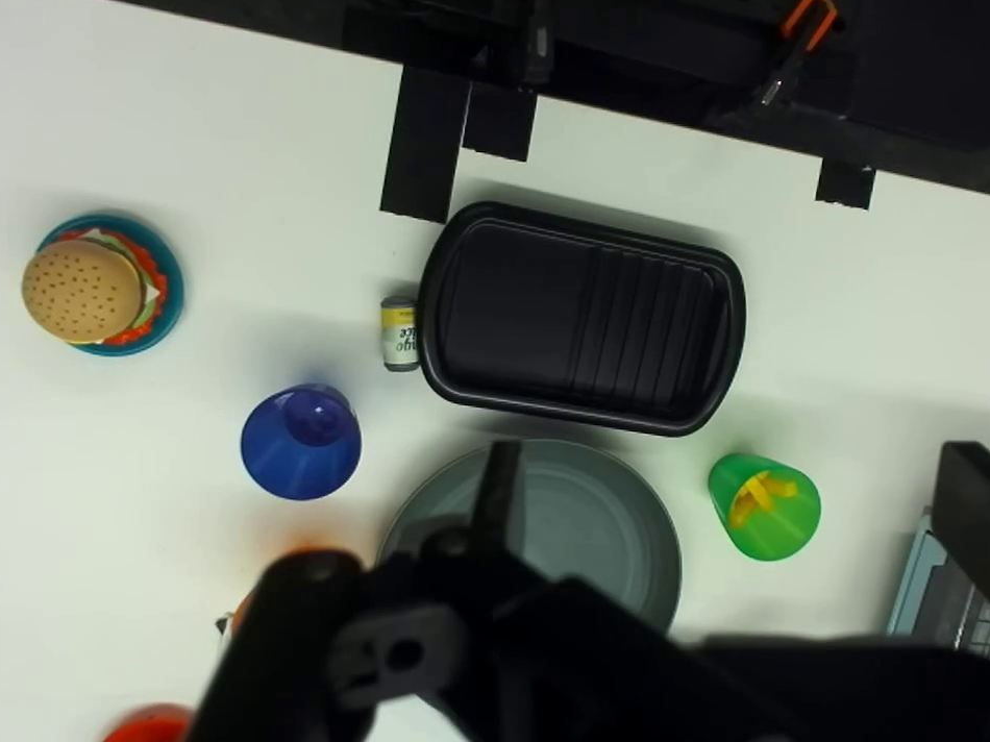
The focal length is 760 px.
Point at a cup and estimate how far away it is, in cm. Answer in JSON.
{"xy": [777, 530], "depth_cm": 59.8}
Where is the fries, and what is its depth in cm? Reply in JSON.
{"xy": [761, 493], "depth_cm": 60.4}
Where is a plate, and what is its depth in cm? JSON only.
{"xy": [591, 512], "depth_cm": 64.7}
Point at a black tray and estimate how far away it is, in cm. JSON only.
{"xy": [514, 304], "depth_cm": 60.7}
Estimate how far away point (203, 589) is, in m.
0.613
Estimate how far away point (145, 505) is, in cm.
59.2
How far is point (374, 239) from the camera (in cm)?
58.2
